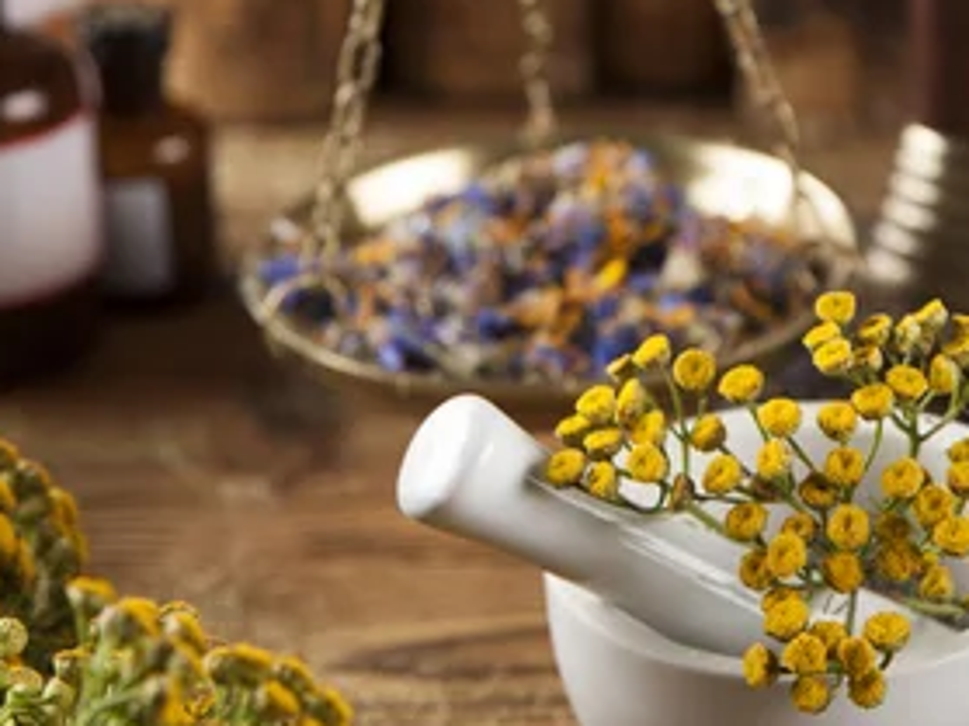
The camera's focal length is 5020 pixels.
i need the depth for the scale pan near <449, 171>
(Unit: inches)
Approx. 38.9 inches
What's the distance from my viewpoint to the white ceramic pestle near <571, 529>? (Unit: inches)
Approx. 32.4 inches
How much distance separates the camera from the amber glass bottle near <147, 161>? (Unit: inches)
Approx. 42.8 inches
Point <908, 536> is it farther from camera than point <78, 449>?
No
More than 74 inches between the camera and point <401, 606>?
No
